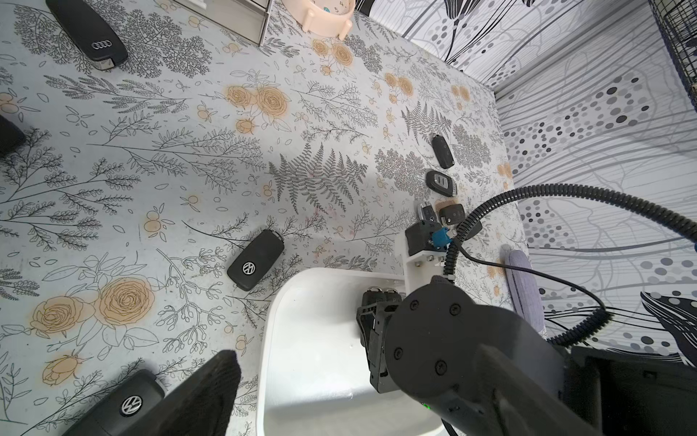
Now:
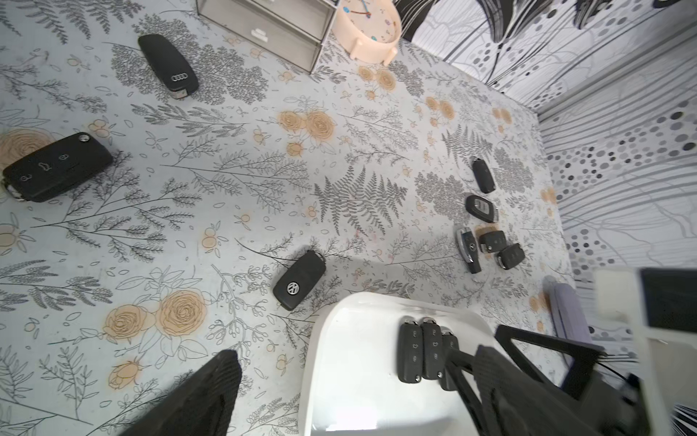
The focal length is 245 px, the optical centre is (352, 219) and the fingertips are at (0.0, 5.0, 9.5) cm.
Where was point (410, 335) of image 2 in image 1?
[372, 306]
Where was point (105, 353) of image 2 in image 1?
[35, 349]
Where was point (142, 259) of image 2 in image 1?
[73, 247]
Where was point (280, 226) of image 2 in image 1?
[232, 206]
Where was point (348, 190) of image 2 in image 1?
[306, 168]
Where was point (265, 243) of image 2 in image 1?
[217, 224]
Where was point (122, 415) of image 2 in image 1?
[62, 411]
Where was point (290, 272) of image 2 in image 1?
[246, 252]
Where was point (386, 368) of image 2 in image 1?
[350, 339]
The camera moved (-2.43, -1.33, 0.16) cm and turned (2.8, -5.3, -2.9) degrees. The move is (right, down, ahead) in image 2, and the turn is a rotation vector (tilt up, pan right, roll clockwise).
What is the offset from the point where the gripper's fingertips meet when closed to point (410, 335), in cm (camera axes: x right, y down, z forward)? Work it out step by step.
Same point in image 1: (372, 306)
Lens distortion: small
Without the rotation = (372, 306) rotated by (-2.8, 5.3, 2.9) degrees = (391, 322)
Disparity in x = 391 − 410 = -19 px
Pixels from centre = 391 − 352 = 39 px
Depth = (focal length × move right − pixels from centre × move ahead) / disparity = (245 × (-2.43) − 39 × 0.16) / (-19) = (-595.35 − 6.24) / (-19) = -601.59 / (-19) = 31.7 cm
Right of the camera ≈ 7.5 cm
Down from the camera ≈ 14.0 cm
From the fingertips = (right, down, depth) − fingertips = (7.5, 14.0, 31.7) − (0.0, 5.0, 9.5) = (7.5, 9.0, 22.2) cm
Between the fingers? no
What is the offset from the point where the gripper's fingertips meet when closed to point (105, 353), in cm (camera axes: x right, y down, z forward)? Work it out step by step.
Same point in image 1: (35, 349)
Lens distortion: small
Without the rotation = (35, 349) rotated by (-2.8, 5.3, 2.9) degrees = (77, 335)
Disparity in x = 77 − 105 = -28 px
Pixels from centre = 77 − 352 = -275 px
Depth = (focal length × move right − pixels from centre × move ahead) / disparity = (245 × (-2.43) − (-275) × 0.16) / (-28) = (-595.35 − (-44)) / (-28) = -551.35 / (-28) = 19.7 cm
Right of the camera ≈ -20.0 cm
Down from the camera ≈ 10.1 cm
From the fingertips = (right, down, depth) − fingertips = (-20.0, 10.1, 19.7) − (0.0, 5.0, 9.5) = (-20.0, 5.1, 10.2) cm
Between the fingers? no
